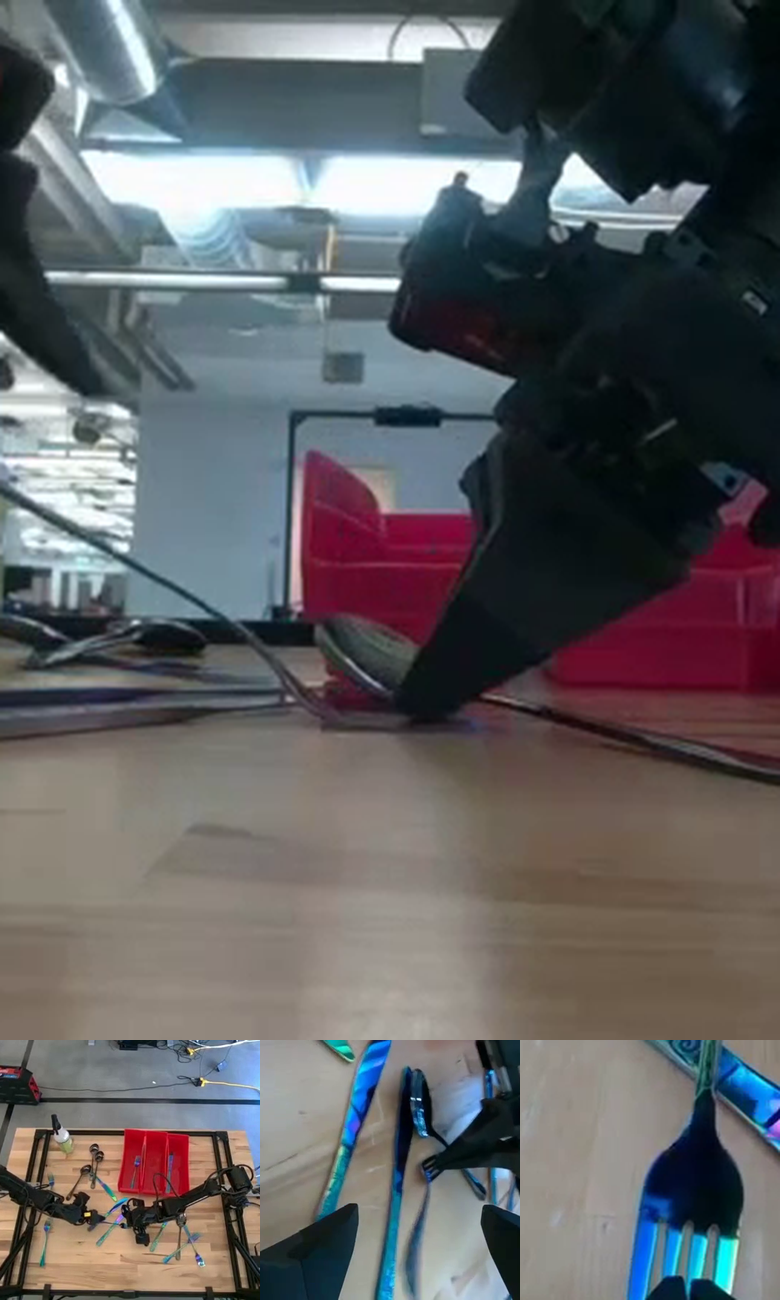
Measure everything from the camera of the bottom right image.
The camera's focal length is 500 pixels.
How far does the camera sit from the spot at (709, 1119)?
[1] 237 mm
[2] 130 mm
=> [2]
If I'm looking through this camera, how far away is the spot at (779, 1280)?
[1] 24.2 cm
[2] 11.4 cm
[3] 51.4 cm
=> [2]
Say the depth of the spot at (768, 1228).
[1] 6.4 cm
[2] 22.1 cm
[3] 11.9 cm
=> [3]
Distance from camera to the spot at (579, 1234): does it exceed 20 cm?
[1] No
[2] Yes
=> [1]
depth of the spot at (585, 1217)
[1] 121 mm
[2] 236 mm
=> [1]
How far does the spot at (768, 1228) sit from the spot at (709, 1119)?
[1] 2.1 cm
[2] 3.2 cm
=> [2]
